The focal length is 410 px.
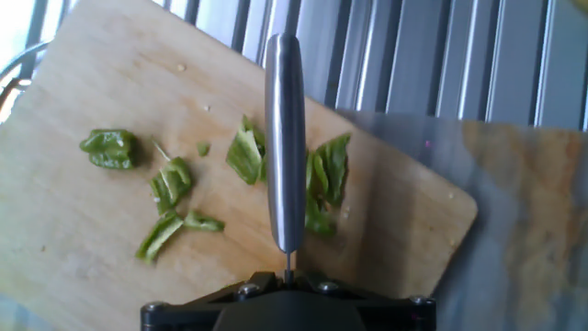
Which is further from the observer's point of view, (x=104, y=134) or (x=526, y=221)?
(x=526, y=221)

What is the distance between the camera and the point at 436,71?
0.329 m

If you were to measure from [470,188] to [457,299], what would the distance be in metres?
0.084

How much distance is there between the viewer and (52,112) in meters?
0.307

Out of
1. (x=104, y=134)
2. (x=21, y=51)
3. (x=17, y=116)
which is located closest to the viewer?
(x=104, y=134)

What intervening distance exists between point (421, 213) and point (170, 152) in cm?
18.8

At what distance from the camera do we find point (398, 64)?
0.329m

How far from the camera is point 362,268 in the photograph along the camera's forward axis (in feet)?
0.977

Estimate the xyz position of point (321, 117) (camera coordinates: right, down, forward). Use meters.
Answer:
(0.018, -0.033, 0.306)

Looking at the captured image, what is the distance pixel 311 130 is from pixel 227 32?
10.6 cm

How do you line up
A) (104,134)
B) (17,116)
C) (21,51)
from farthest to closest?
(21,51)
(17,116)
(104,134)

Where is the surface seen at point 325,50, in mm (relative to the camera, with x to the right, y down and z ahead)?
(23, -89, 330)

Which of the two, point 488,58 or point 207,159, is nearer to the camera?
point 207,159

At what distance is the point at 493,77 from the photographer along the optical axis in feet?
1.079

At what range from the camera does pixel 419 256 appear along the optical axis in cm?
29.9

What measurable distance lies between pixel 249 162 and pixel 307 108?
0.193ft

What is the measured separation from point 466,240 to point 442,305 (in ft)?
0.171

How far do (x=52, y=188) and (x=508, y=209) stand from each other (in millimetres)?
340

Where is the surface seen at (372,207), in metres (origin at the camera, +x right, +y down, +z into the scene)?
(0.055, 0.033, 0.301)

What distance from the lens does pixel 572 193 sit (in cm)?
32.1

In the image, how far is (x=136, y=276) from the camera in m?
0.297

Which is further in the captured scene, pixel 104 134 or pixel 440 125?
pixel 440 125

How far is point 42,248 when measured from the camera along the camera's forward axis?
0.299m
